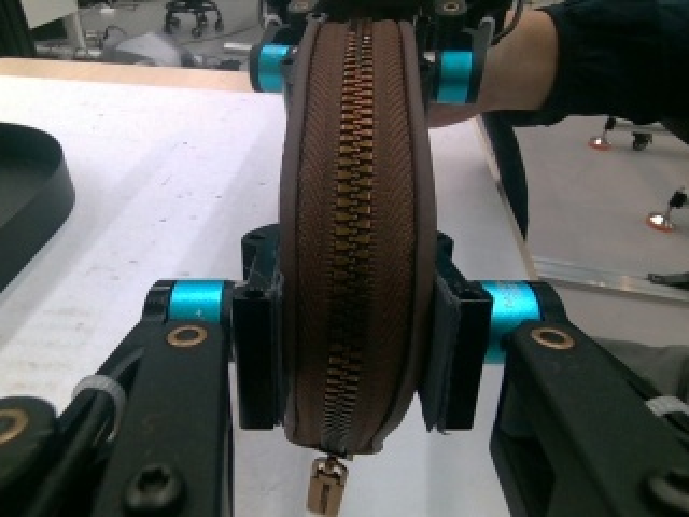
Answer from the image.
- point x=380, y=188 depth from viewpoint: 8.3 cm
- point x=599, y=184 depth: 170.5 cm
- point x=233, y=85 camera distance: 48.9 cm
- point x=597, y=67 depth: 29.4 cm
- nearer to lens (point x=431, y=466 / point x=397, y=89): Point x=397, y=89
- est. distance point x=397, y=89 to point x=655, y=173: 206.0 cm
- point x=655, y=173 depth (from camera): 180.0 cm
